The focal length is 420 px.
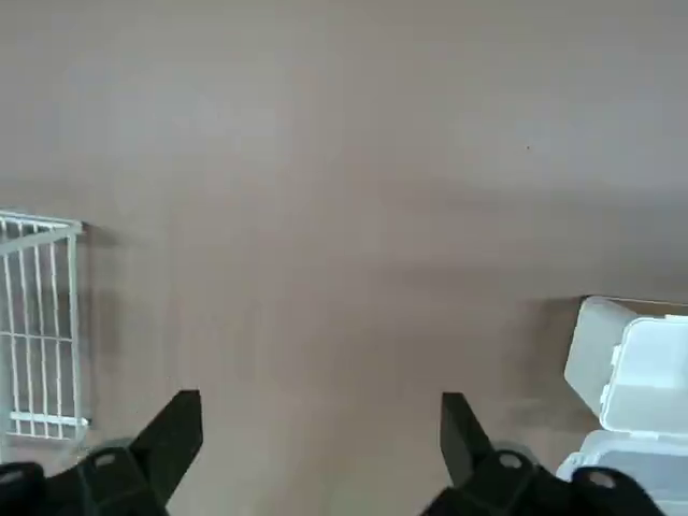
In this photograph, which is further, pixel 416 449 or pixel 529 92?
pixel 416 449

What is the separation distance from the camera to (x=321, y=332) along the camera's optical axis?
0.58 m

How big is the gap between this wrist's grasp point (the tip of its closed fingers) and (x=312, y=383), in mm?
459

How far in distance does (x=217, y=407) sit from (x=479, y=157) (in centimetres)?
50.1

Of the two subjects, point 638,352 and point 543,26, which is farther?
point 638,352

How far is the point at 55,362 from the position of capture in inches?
22.92

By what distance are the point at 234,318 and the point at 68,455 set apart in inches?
13.49

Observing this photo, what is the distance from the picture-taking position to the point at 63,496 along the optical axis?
93 mm

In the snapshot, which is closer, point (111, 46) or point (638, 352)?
point (111, 46)

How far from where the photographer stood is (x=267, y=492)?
2.112 feet

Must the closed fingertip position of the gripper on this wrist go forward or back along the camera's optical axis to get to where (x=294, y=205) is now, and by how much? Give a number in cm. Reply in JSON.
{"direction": "forward", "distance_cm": 37.9}

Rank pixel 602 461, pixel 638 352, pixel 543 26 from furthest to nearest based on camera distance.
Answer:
pixel 638 352 > pixel 602 461 > pixel 543 26

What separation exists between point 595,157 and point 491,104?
15.0cm

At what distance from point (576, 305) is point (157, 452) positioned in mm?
591

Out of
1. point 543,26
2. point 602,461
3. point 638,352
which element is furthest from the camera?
point 638,352

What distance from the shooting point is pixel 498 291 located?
1.858 ft

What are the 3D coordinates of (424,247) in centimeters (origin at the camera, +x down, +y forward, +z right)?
(-2.1, 55.0, 10.3)

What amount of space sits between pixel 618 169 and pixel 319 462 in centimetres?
58.3

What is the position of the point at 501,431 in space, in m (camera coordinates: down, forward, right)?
(0.251, 0.621, 0.233)

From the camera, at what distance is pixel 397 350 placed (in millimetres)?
586

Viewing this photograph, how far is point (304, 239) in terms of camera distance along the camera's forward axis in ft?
1.79

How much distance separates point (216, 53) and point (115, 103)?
139mm

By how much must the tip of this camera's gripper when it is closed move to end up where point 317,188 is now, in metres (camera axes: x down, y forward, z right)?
(-0.146, 0.373, -0.027)

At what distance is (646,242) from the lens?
1.806 feet

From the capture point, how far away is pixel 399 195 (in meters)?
0.53

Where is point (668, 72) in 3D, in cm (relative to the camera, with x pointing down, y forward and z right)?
(-23.0, 49.8, 38.8)

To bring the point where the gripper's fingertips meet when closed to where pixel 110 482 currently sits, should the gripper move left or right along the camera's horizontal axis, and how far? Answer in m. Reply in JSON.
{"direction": "left", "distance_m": 0.042}
